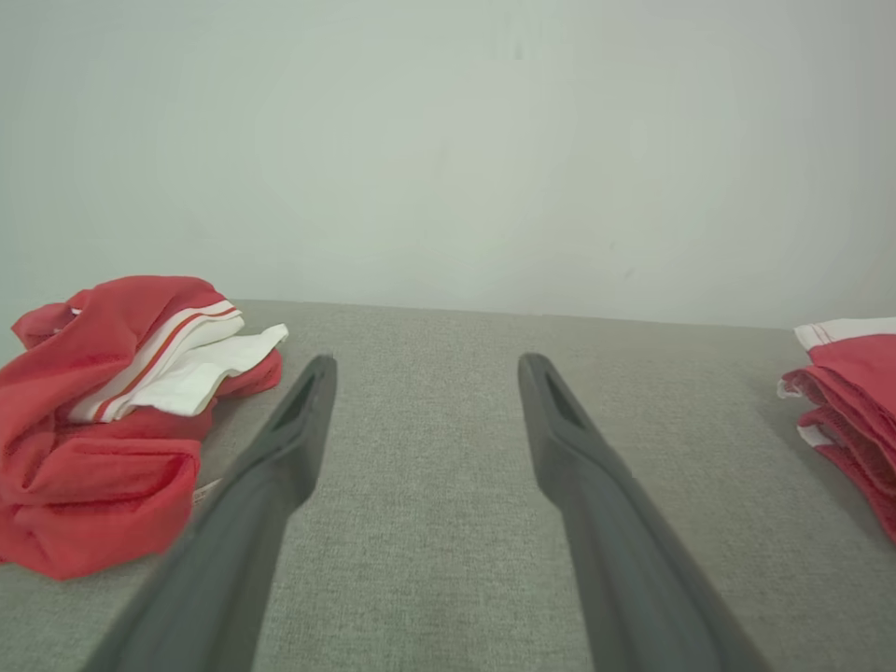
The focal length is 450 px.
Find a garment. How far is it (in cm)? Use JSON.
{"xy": [68, 505], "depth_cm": 18.2}
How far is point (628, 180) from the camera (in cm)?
55.4
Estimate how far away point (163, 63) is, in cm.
50.5
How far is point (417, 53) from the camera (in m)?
0.499
